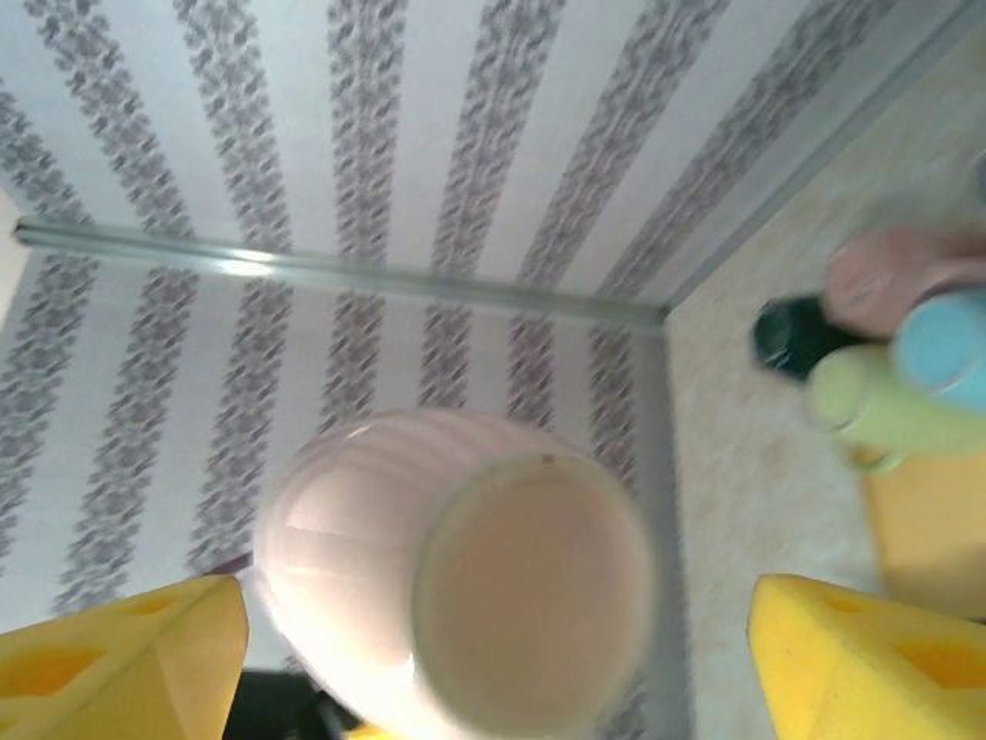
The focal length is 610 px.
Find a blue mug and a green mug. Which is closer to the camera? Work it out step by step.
Blue mug: pixel (940, 343), depth ≈ 35.0 cm
Green mug: pixel (865, 407), depth ≈ 40.4 cm
Compare the depths: 35.0 < 40.4
Closer to the camera: blue mug
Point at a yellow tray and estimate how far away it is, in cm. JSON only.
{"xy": [926, 504], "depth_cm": 46.1}
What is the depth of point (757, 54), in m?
0.56
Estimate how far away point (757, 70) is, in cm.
57.2
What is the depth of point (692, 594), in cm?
78.7
